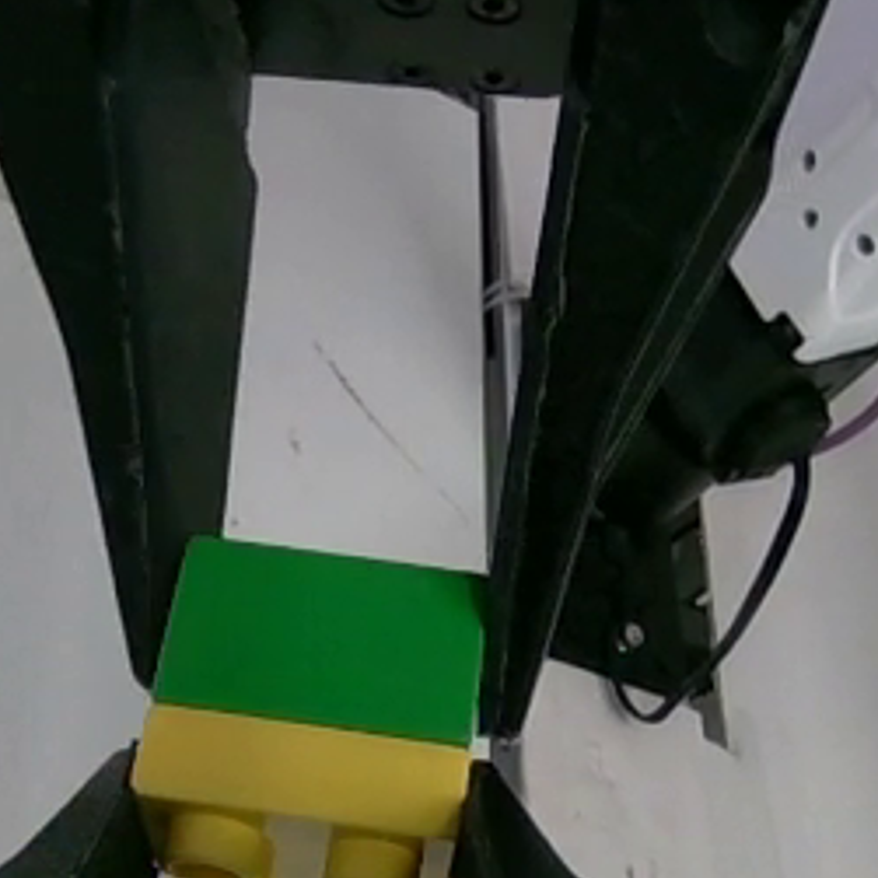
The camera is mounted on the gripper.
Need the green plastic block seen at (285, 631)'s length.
3.0 cm
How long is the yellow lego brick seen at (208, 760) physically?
3.1 cm
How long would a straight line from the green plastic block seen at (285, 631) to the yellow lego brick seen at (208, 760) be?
1.6 cm
